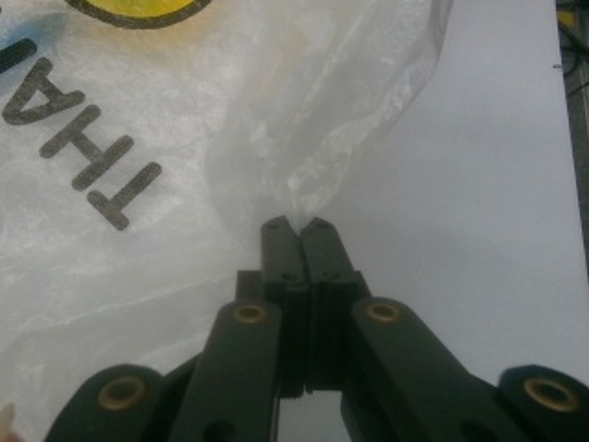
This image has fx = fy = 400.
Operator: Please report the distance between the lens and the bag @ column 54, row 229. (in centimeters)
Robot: 16.0 centimeters.
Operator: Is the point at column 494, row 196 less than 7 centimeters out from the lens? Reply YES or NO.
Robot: NO.
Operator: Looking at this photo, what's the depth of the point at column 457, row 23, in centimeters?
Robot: 19.8 centimeters.
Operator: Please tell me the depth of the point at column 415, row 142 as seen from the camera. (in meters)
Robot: 0.172 meters.
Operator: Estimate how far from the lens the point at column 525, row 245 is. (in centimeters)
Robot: 15.8 centimeters.
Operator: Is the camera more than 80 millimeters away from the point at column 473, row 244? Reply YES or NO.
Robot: YES.
